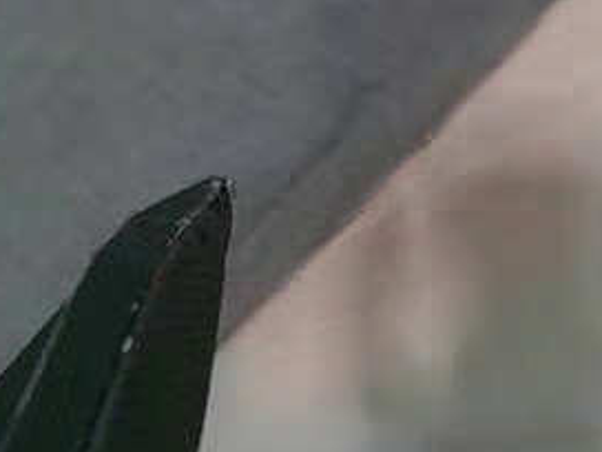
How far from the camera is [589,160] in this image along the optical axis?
252 millimetres

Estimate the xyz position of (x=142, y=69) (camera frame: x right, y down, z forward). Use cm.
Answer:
(-3.0, -3.0, 17.7)

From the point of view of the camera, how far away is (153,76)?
0.18 m

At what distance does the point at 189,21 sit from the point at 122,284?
0.317ft

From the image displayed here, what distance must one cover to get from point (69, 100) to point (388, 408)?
145mm

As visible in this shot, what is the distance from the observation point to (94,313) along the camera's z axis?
86 millimetres

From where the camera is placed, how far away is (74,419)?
77 millimetres

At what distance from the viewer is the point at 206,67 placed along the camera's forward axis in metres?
0.17

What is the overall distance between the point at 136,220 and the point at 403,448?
199 millimetres

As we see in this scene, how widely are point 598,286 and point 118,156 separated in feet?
0.46

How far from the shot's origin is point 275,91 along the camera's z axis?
0.579 feet

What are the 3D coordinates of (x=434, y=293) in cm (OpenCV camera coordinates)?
(4.1, 2.0, 27.3)

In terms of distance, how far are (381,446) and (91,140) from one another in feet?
0.49

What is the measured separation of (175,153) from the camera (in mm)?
168

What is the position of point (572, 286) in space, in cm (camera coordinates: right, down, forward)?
(7.7, 1.7, 25.1)

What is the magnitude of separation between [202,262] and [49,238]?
8.5 centimetres

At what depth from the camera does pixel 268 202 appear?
0.19m

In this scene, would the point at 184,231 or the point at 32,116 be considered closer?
the point at 184,231

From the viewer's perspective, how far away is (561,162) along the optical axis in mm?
257
